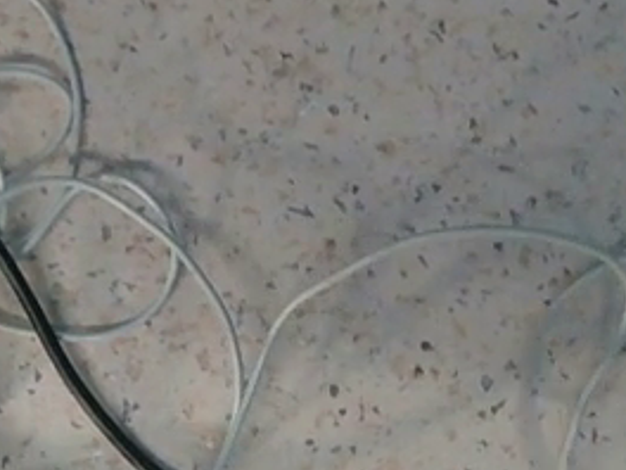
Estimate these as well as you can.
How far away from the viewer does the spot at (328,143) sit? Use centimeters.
19.7

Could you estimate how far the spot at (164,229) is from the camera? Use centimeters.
19.7

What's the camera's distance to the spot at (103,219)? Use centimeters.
19.8

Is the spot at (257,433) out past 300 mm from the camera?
no

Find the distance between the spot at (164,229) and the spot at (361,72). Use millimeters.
54

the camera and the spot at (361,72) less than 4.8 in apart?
no

